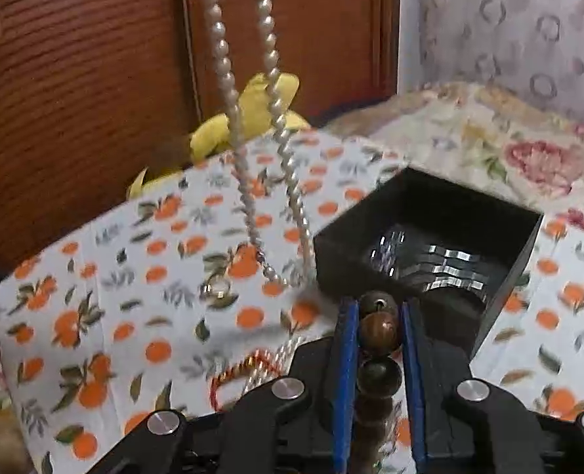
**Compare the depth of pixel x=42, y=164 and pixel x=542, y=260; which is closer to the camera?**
Pixel x=542, y=260 is closer.

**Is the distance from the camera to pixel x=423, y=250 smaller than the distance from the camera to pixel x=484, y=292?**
No.

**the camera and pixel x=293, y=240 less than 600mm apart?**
Yes.

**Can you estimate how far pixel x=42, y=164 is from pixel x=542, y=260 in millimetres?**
Just about 907mm.

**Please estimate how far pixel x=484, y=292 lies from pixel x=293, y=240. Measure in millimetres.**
About 174mm, straight-line.

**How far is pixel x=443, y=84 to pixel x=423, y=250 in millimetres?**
Somewhere around 1228mm.

